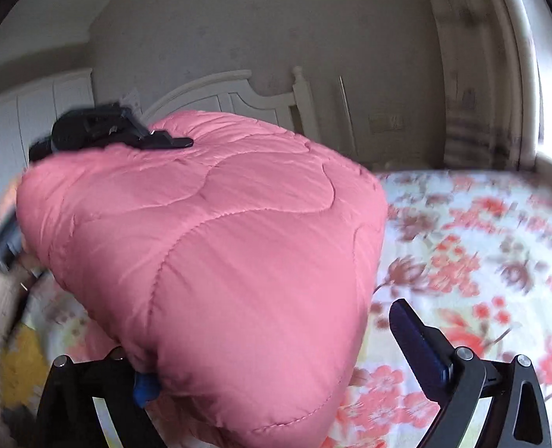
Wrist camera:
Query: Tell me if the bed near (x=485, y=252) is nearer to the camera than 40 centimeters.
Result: yes
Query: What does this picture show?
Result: Black gripper fingers are close to a large, bunched-up piece of pink fabric with stitched seams in a bedroom, above a bed with a floral cover and a pale headboard.
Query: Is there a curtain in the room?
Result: Yes, at the upper right.
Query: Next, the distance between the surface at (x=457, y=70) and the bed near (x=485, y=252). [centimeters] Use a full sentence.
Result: The direct distance between the surface at (x=457, y=70) and the bed near (x=485, y=252) works out to 83.4 centimeters.
